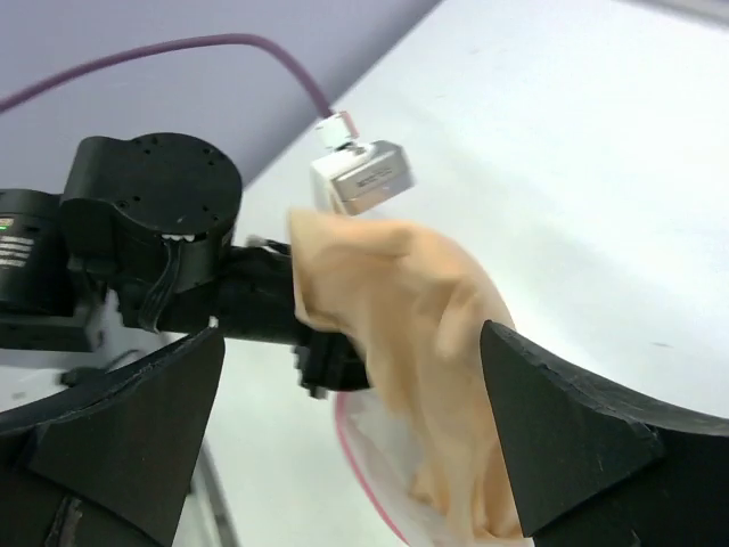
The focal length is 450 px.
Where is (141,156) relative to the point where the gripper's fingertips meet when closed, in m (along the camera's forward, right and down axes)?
(0.046, -0.093, -0.072)

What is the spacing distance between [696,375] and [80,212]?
0.40 m

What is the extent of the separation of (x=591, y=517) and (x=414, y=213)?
0.44 m

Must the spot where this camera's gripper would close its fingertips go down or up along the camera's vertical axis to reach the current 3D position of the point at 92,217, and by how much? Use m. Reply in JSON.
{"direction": "up", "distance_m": 0.044}

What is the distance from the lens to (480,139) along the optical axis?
1.659ft

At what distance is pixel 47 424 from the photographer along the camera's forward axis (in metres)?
0.07

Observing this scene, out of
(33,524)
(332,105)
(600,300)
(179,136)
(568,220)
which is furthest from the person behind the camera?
(332,105)

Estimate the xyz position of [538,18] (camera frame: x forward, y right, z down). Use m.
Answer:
(0.539, 0.207, -0.312)

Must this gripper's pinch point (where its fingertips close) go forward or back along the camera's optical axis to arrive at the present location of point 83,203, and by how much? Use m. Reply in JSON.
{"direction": "forward", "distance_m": 0.032}

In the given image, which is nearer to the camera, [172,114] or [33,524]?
[33,524]

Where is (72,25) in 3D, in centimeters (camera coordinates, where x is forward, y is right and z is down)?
(49.9, -33.0, -28.1)

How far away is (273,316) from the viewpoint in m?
0.26

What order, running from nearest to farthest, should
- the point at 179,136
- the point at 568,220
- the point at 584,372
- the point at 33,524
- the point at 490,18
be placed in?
the point at 33,524, the point at 584,372, the point at 179,136, the point at 568,220, the point at 490,18

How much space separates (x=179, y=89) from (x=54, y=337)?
0.47m

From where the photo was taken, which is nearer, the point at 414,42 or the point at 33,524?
the point at 33,524

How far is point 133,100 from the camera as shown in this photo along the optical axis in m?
0.58

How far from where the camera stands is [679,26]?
444 mm

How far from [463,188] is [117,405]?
447 millimetres

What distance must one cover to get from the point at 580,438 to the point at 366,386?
22.4 centimetres

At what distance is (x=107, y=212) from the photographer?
18.6cm

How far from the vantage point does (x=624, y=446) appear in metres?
0.07

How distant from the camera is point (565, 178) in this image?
17.20 inches

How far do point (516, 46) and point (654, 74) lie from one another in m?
0.16

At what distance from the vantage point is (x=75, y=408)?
0.08 metres

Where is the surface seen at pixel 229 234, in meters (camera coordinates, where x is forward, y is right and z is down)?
(0.216, -0.066, -0.020)

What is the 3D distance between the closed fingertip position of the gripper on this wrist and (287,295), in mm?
117

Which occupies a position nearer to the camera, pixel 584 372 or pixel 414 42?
pixel 584 372
